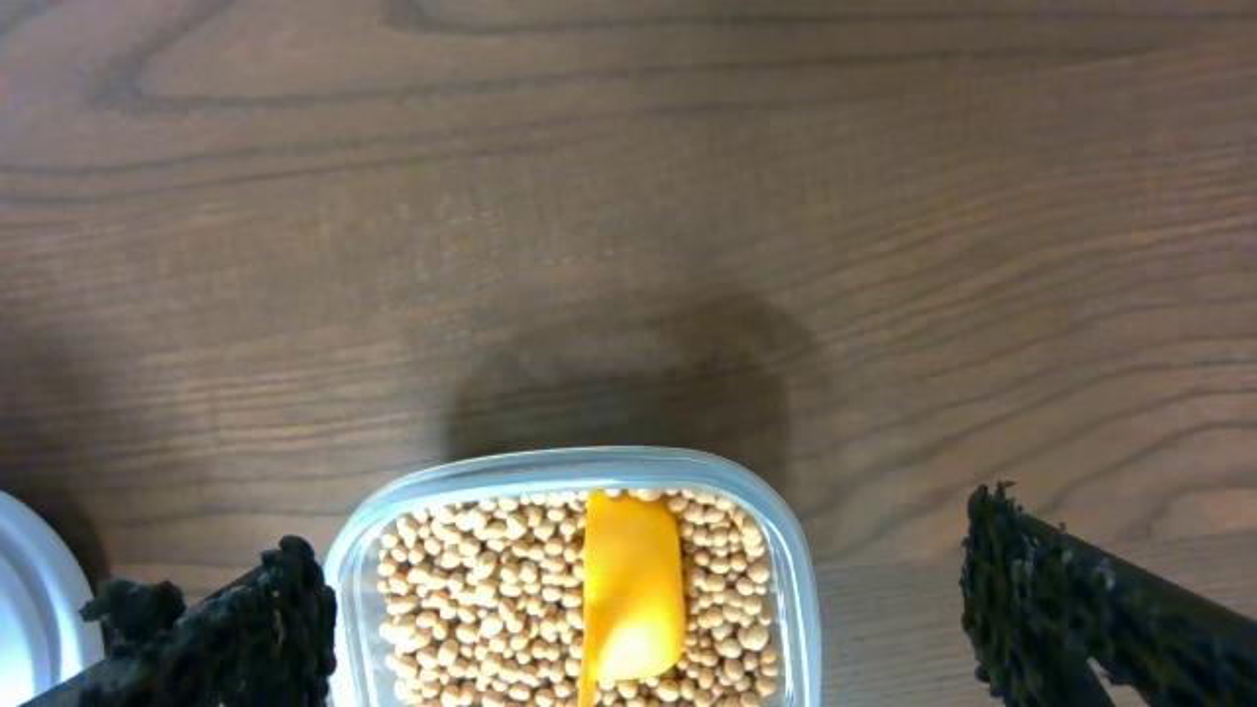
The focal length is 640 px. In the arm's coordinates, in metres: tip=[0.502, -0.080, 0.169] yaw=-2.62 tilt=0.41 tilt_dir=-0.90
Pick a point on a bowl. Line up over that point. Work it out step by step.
Bowl: pixel (600, 468)
Where the gripper would land: (646, 450)
Gap right in the picture ≈ -0.015 m
Gap up in the picture ≈ -0.006 m
Picture right, in the arm's axes = (cos(yaw), sin(yaw)) = (cos(-2.62), sin(-2.62)) = (-0.867, -0.498)
Picture up, in the arm's axes = (-sin(yaw), cos(yaw)) = (0.498, -0.867)
Move = gap right * picture right + gap up * picture up = -0.015 * (-0.867, -0.498) + (-0.006) * (0.498, -0.867) = (0.010, 0.013) m
Target = tip + move = (0.502, -0.080) + (0.010, 0.013) = (0.512, -0.067) m
Distance to move = sqrt(0.010^2 + 0.013^2) = 0.016 m
Already lined up (within 0.02 m)? 0.016 < 0.02, so yes
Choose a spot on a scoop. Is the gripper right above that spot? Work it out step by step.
Scoop: pixel (635, 592)
Where the gripper would land: (646, 450)
Gap right in the picture ≈ -0.003 m
Gap up in the picture ≈ -0.046 m
Picture right, in the arm's axes = (cos(yaw), sin(yaw)) = (cos(-2.62), sin(-2.62)) = (-0.867, -0.498)
Picture up, in the arm's axes = (-sin(yaw), cos(yaw)) = (0.498, -0.867)
Move = gap right * picture right + gap up * picture up = -0.003 * (-0.867, -0.498) + (-0.046) * (0.498, -0.867) = (-0.020, 0.041) m
Target = tip + move = (0.502, -0.080) + (-0.020, 0.041) = (0.482, -0.039) m
Distance to move = sqrt((-0.020)^2 + 0.041^2) = 0.046 m
Lined up (within 0.02 m)? 0.046 >= 0.02, so no
